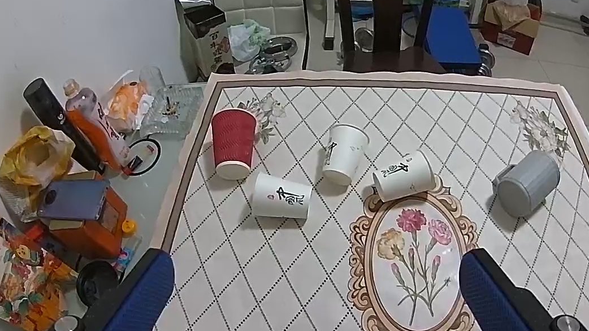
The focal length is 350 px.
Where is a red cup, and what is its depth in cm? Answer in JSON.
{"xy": [232, 124], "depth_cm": 60.3}
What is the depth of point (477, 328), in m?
0.419
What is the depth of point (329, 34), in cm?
210.0
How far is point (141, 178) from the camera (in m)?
0.637
